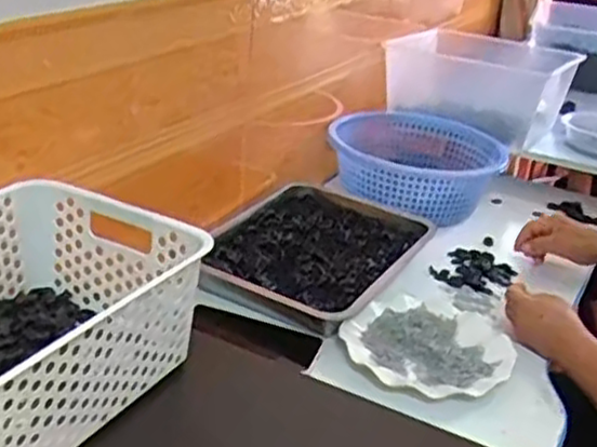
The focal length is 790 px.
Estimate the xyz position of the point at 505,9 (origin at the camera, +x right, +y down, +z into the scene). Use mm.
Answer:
(555, -576, 2114)

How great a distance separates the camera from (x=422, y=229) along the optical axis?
1.114 meters

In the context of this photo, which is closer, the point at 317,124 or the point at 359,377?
the point at 359,377

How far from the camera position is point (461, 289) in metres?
1.052

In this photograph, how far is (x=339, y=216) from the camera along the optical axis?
115.8 centimetres

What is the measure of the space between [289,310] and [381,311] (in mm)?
115

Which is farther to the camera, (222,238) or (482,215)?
(482,215)

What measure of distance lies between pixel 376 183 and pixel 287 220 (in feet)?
0.559

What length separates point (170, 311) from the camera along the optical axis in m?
0.606

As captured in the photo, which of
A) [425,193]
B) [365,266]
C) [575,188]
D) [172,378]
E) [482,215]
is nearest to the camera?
[172,378]

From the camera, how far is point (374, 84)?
143.7 cm

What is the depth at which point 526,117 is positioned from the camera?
59.70 inches

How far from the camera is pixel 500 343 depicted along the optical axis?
35.44 inches

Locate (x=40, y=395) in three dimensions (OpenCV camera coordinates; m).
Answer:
(-0.165, 0.110, 0.503)

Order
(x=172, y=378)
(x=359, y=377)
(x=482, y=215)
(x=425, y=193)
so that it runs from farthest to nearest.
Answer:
(x=482, y=215)
(x=425, y=193)
(x=359, y=377)
(x=172, y=378)

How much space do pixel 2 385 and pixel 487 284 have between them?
739 millimetres

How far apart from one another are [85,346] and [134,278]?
0.174 meters

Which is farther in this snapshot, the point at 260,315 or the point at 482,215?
the point at 482,215

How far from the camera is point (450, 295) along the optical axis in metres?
1.036

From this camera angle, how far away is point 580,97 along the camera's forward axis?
1.781 meters

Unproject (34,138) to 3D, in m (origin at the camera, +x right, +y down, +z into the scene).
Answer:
(-0.237, -0.076, 0.706)

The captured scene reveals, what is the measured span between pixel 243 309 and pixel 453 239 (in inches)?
17.59

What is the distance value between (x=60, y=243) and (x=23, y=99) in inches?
5.26
